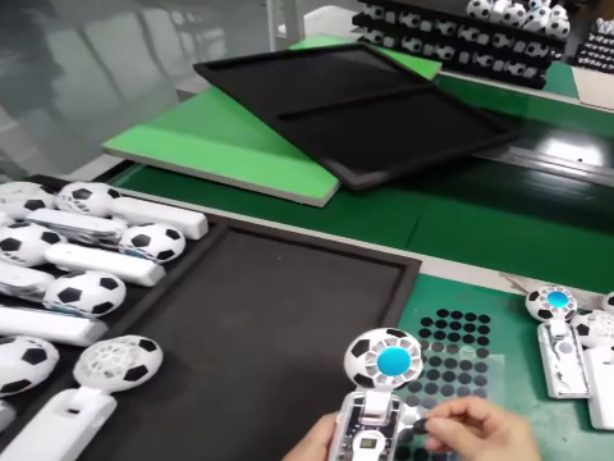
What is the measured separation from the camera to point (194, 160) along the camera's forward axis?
716 mm

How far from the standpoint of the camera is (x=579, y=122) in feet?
3.444

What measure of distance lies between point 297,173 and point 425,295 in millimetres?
329

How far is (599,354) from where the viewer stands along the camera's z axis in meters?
0.390

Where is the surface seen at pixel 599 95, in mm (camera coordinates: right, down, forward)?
(819, -518, 947)

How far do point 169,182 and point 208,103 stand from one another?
234 mm

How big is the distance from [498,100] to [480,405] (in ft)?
3.806

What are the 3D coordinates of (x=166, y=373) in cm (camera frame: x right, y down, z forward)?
(-12.9, 19.0, 46.7)

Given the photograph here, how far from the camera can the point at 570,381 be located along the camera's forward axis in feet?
1.255

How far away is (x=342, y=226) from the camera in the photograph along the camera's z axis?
2.072ft

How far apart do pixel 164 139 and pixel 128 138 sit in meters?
0.056

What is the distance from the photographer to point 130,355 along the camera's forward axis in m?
0.441

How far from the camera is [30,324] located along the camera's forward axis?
49.7 cm

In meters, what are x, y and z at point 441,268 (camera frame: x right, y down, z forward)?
(0.185, 0.071, 0.527)

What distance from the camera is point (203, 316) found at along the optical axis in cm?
51.3

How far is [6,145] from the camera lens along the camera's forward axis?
2.058 ft
